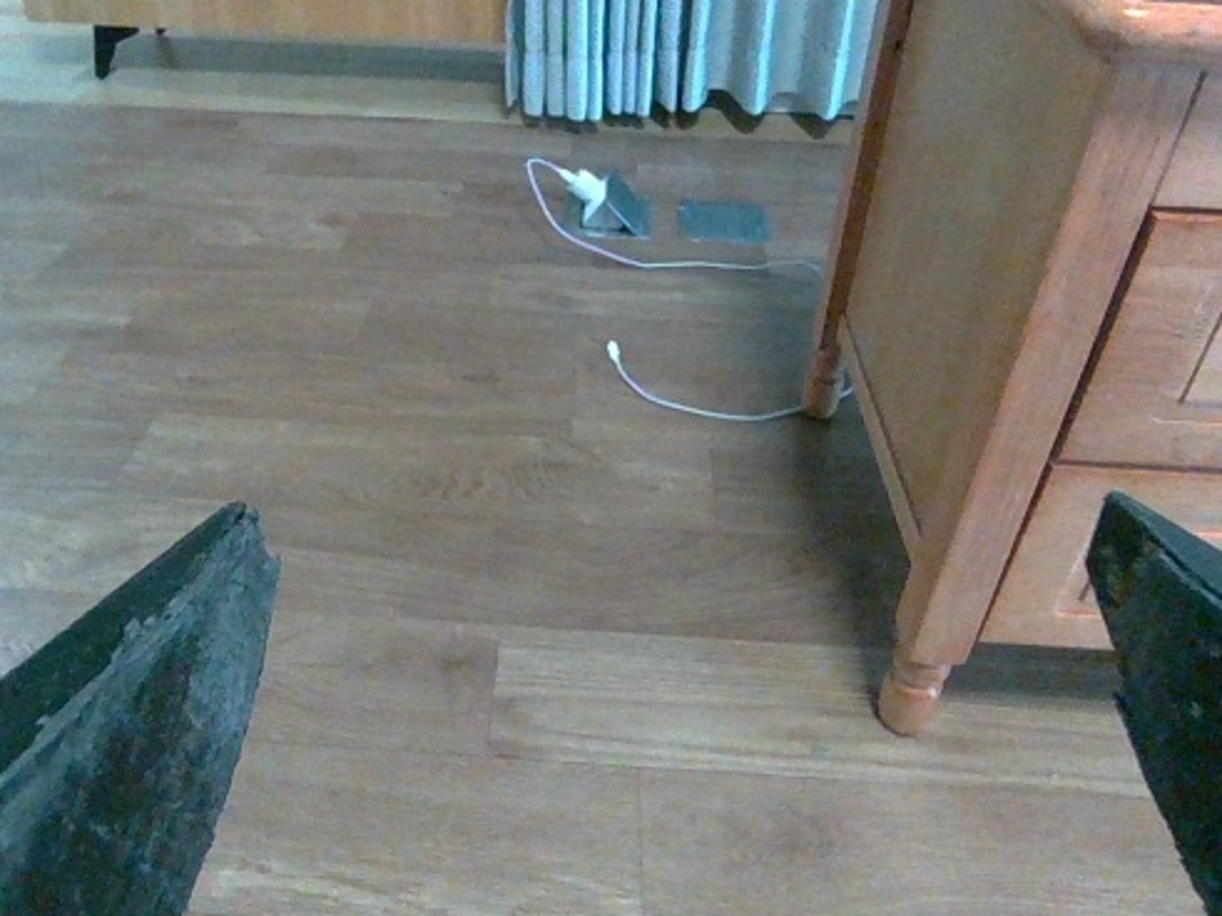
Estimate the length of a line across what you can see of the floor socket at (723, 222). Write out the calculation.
Physical span ~ 12.5 cm
Edges: (677, 220), (767, 225)
Apparent span = sqrt((767 - 677)**2 + (225 - 220)**2) = 90 px
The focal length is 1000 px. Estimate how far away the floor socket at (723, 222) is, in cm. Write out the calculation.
Depth = focal length * physical span / apparent span = 1000 * 12.5 / 90 = 138.9 cm
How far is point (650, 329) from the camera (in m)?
1.146
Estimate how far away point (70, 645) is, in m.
0.075
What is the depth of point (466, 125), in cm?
163.8
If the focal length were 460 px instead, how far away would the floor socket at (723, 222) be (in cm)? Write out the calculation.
Depth = focal length * physical span / apparent span = 460 * 12.5 / 90 = 63.9 cm
